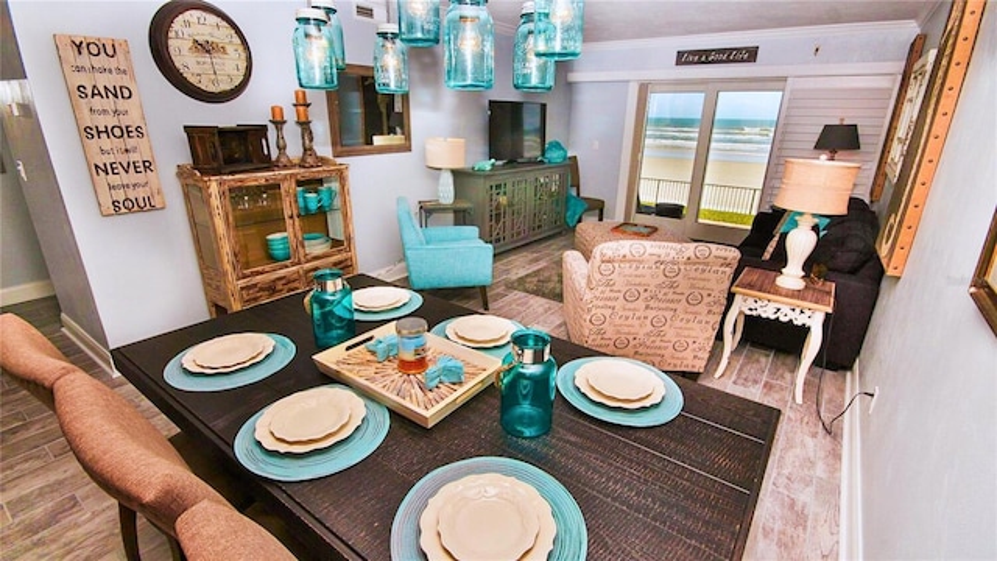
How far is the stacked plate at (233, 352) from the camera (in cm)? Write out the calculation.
Endpoints: (181, 363), (275, 342)
True size ≈ 29.2 cm
Apparent size = sqrt((275 - 181)^2 + (363 - 342)^2) = 96 px
Focal length ≈ 450 px
Depth = focal length * true size / apparent size = 450 * 29.2 / 96 = 136.9 cm
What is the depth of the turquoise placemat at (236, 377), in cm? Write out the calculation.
Endpoints: (162, 376), (296, 352)
True size ≈ 38.7 cm
Apparent size = sqrt((296 - 162)^2 + (376 - 352)^2) = 136 px
Depth = focal length * true size / apparent size = 450 * 38.7 / 136 = 128.1 cm
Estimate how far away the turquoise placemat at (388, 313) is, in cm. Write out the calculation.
Endpoints: (353, 316), (423, 298)
True size ≈ 27.0 cm
Apparent size = sqrt((423 - 353)^2 + (316 - 298)^2) = 72 px
Depth = focal length * true size / apparent size = 450 * 27.0 / 72 = 168.8 cm
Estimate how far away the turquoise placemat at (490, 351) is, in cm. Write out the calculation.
Endpoints: (436, 324), (509, 352)
True size ≈ 25.1 cm
Apparent size = sqrt((509 - 436)^2 + (352 - 324)^2) = 78 px
Depth = focal length * true size / apparent size = 450 * 25.1 / 78 = 144.8 cm
